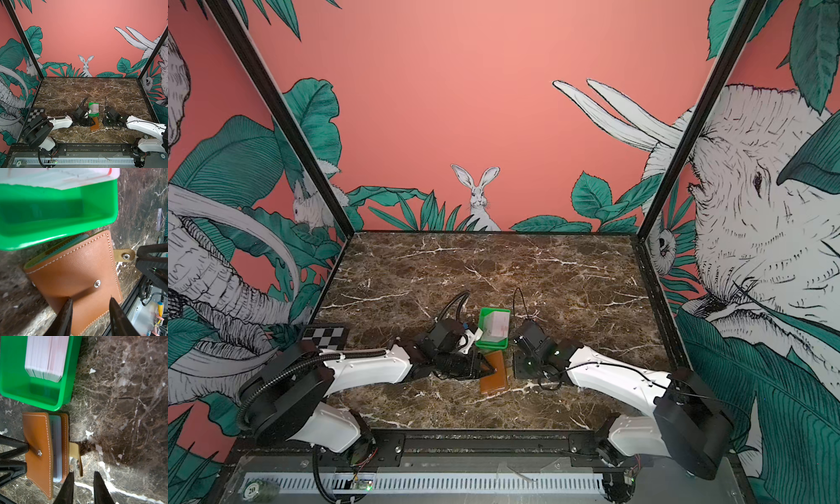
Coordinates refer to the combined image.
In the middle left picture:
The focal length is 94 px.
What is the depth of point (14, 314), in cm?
8.0
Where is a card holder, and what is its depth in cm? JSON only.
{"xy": [74, 270], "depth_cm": 8.6}
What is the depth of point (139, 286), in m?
0.294
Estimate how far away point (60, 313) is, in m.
0.073
